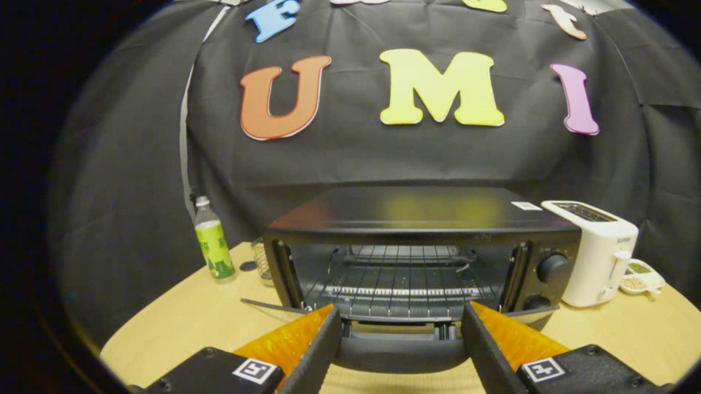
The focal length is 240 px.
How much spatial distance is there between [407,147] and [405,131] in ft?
0.168

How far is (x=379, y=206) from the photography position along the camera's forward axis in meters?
0.272

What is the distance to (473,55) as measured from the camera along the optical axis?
546mm

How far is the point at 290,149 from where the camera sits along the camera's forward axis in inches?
26.30

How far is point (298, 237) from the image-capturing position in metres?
0.221

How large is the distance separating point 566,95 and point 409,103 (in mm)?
513

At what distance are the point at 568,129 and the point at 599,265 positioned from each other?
53.7 cm

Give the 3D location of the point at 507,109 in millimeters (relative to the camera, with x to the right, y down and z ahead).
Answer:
(414, -301, 531)

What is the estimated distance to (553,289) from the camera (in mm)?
166

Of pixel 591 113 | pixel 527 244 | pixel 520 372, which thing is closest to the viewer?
pixel 520 372

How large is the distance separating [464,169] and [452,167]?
0.034 m

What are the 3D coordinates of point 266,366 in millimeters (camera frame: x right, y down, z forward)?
(-37, 70, 65)

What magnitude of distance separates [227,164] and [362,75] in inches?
20.04

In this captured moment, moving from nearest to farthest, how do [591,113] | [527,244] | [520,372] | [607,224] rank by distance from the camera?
[520,372], [527,244], [607,224], [591,113]

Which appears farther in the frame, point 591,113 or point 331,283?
point 591,113

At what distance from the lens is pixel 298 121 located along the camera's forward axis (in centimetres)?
65.8

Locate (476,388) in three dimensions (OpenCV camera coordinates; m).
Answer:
(0.120, 0.231, 0.149)

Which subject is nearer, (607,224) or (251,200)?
(607,224)

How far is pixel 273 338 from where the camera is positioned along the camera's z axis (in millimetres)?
98

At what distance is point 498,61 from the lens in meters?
0.529

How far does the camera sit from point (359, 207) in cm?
27.8

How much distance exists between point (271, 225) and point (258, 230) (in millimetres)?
534
